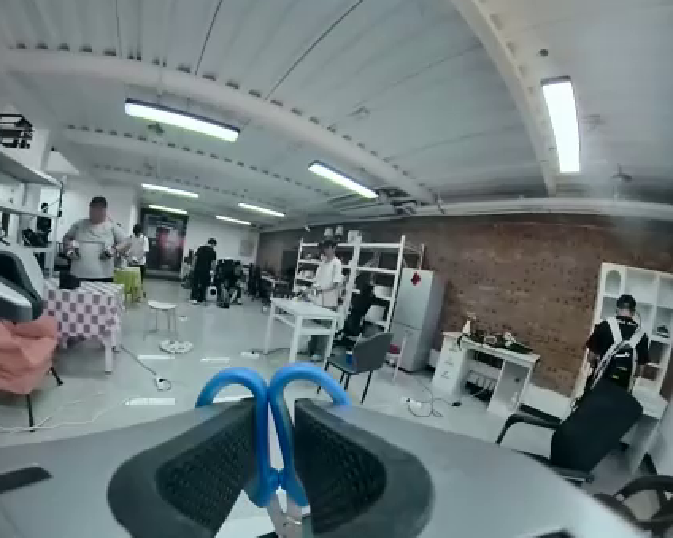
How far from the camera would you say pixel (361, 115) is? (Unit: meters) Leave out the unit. 2.737
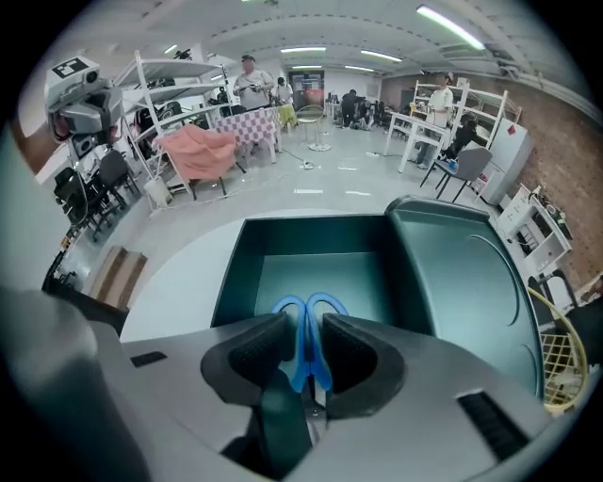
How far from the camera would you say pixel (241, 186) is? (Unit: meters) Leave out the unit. 1.828
